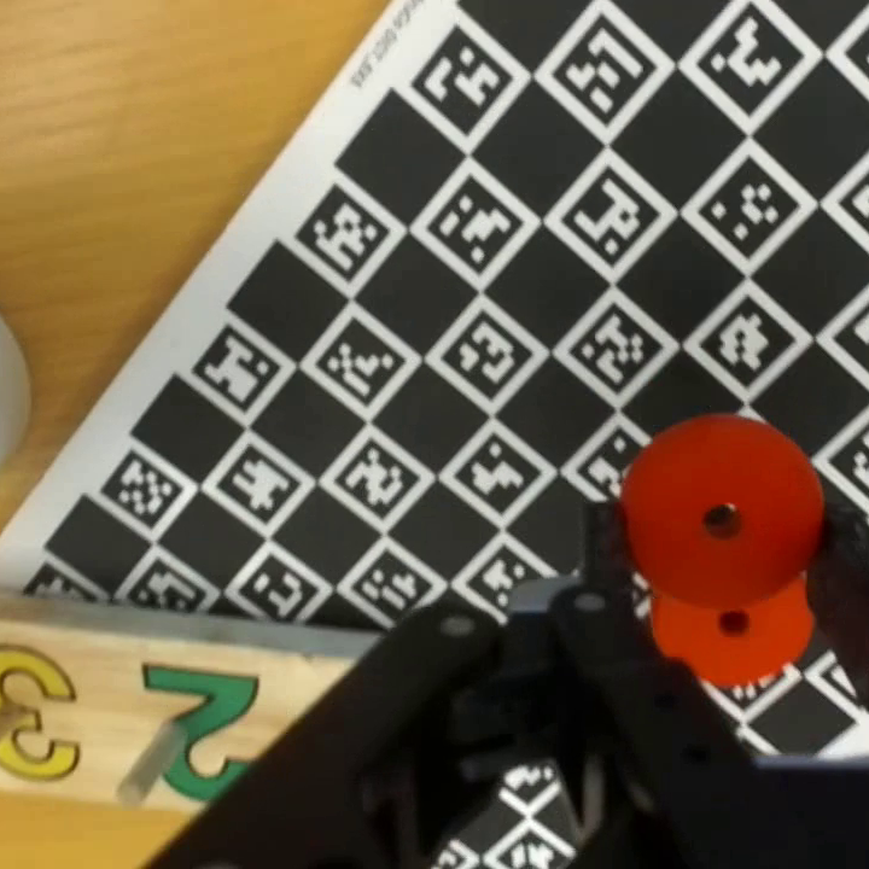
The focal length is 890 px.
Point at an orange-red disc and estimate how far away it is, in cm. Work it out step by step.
Position in the image: (715, 476)
Opposite edges: (700, 417), (747, 605)
Apparent span = sqrt((747 - 700)**2 + (605 - 417)**2) = 194 px
Actual span ~ 3.6 cm
Depth = focal length * actual span / apparent span = 890 * 3.6 / 194 = 16.5 cm
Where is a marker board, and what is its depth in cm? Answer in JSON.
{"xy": [678, 283], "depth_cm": 18.7}
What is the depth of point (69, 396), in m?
0.209
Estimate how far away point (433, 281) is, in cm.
19.0
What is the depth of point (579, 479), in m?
0.203
